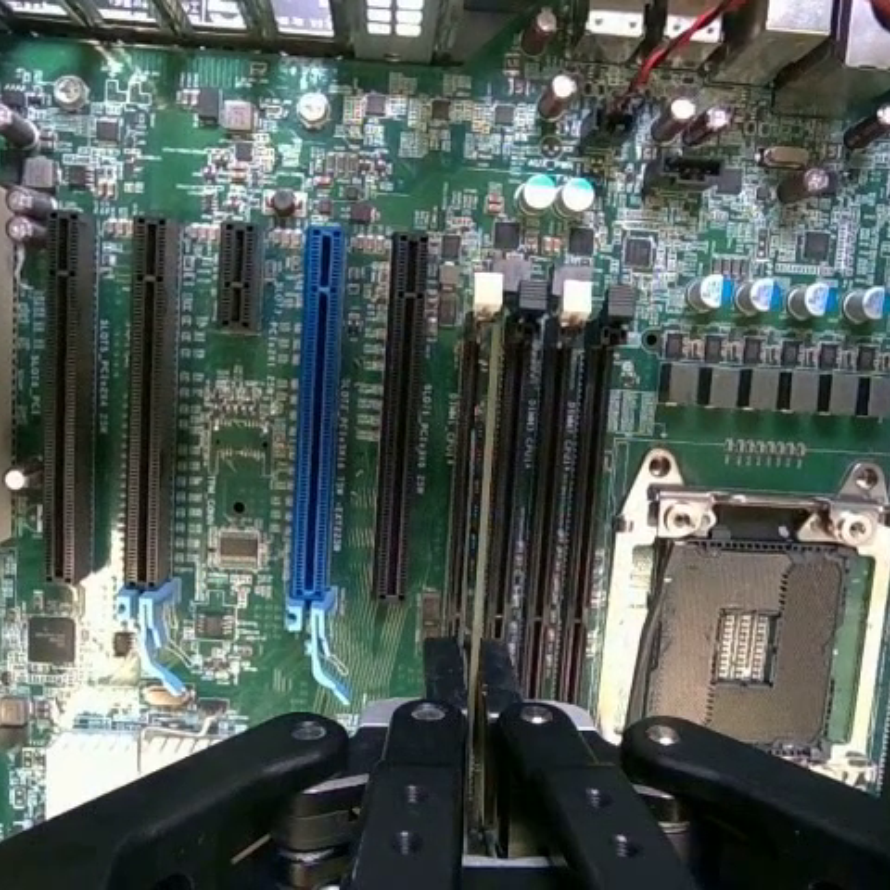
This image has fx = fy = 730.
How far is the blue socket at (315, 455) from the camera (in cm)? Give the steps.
Real size ≈ 10.7 cm
Edge pixels: (313, 227), (317, 681)
Apparent size = √((317 - 313)² + (681 - 227)²) = 454 px
Distance from the camera = focal length · real size / apparent size = 730 · 10.7 / 454 = 17.2 cm
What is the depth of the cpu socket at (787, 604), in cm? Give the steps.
Real size ≈ 7.6 cm
Edge pixels: (608, 587), (885, 614)
Apparent size = √((885 - 608)² + (614 - 587)²) = 278 px
Distance from the camera = focal length · real size / apparent size = 730 · 7.6 / 278 = 20.0 cm
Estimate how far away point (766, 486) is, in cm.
18.9
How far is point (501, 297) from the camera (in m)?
0.180
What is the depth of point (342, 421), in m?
0.184
